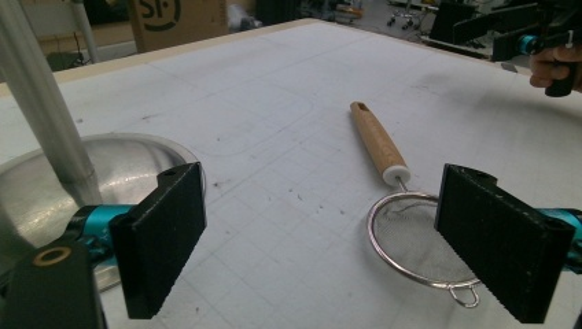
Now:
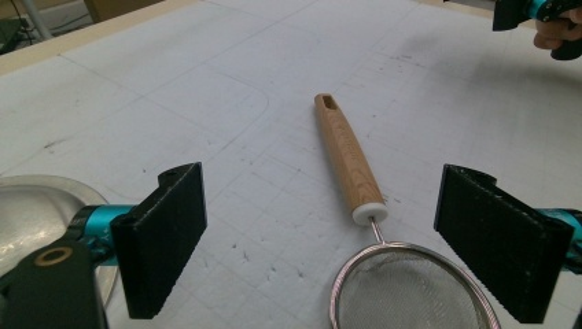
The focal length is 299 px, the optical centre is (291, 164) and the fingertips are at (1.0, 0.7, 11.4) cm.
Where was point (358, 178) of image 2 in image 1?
[388, 151]
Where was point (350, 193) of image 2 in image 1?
[381, 160]
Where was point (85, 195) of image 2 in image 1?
[177, 149]
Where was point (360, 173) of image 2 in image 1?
[389, 148]
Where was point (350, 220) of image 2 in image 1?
[380, 182]
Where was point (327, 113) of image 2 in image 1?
[361, 113]
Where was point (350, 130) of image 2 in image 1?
[380, 124]
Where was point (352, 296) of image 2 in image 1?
[383, 227]
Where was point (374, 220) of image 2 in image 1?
[400, 180]
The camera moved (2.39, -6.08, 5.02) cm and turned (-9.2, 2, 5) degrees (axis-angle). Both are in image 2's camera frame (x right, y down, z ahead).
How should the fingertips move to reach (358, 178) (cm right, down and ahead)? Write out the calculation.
In image 1: (388, 151)
Lens distortion: small
Corrected for the turn = (388, 151) rotated by (9.2, -2, -5) degrees = (375, 94)
Disparity in y = 94 - 178 = -84 px
Pixels from centre = 94 - 164 = -70 px
Depth = (focal length · move down - pixels from centre · move ahead) / disparity = (299 · (-6.08) - (-70) · 5.02) / (-84) = (-1817.92 - (-351.4)) / (-84) = -1466.52 / (-84) = 17.5 cm
Right of the camera = (x - centre x) · depth / focal length = (358 - 291) · 17.5 / 299 = 3.9 cm
Down from the camera = (y - centre y) · depth / focal length = (178 - 164) · 17.5 / 299 = 0.8 cm
From the fingertips = (right, down, depth) - fingertips = (3.9, 0.8, 17.5) - (1.0, 0.7, 11.4) = (2.9, 0.1, 6.1) cm
Between the fingers? no
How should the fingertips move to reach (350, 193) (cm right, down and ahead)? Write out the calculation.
In image 1: (381, 160)
Lens distortion: small
Corrected for the turn = (381, 160) rotated by (9.2, -2, -5) degrees = (368, 104)
Disparity in y = 104 - 193 = -89 px
Pixels from centre = 104 - 164 = -60 px
Depth = (focal length · move down - pixels from centre · move ahead) / disparity = (299 · (-6.08) - (-60) · 5.02) / (-89) = (-1817.92 - (-301.2)) / (-89) = -1516.72 / (-89) = 17.0 cm
Right of the camera = (x - centre x) · depth / focal length = (350 - 291) · 17.0 / 299 = 3.4 cm
Down from the camera = (y - centre y) · depth / focal length = (193 - 164) · 17.0 / 299 = 1.6 cm
From the fingertips = (right, down, depth) - fingertips = (3.4, 1.6, 17.0) - (1.0, 0.7, 11.4) = (2.4, 0.9, 5.6) cm
Between the fingers? no
